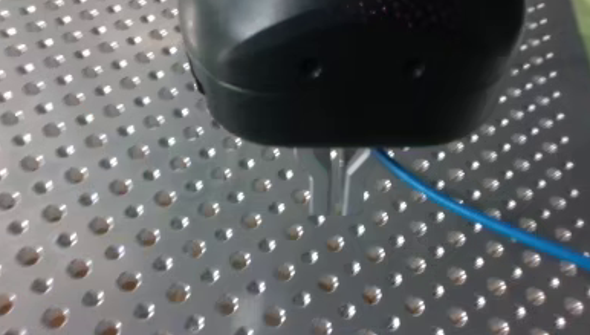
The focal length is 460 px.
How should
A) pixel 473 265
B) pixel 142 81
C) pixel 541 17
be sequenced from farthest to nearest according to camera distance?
pixel 541 17 > pixel 142 81 > pixel 473 265

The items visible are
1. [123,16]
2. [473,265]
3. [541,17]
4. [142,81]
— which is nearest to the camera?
[473,265]

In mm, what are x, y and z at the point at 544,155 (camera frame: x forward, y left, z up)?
(274, -148, 7)

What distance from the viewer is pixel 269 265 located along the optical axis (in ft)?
0.665

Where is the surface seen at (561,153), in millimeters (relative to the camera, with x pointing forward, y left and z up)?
(278, -160, 8)

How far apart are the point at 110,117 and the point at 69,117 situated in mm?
18

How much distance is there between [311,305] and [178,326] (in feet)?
0.180

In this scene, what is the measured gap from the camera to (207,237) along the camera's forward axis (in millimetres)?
204

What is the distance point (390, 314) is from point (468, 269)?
4.8cm

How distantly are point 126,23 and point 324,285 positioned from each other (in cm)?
18.6

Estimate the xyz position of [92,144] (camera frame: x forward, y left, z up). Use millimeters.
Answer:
(221, 95, 11)

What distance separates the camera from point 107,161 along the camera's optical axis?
21.7cm

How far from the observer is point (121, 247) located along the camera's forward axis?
19.5 cm

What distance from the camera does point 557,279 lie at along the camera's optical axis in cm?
22.7

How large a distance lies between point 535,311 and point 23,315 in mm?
218

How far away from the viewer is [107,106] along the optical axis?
234 millimetres

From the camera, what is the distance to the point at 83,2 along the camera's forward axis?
0.272 meters

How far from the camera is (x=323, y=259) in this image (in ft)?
0.686

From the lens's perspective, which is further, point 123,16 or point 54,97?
point 123,16

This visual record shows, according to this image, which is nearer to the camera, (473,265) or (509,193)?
(473,265)

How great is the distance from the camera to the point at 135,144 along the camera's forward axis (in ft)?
0.738

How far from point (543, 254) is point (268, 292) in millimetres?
143

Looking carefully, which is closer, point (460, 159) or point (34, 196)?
point (34, 196)
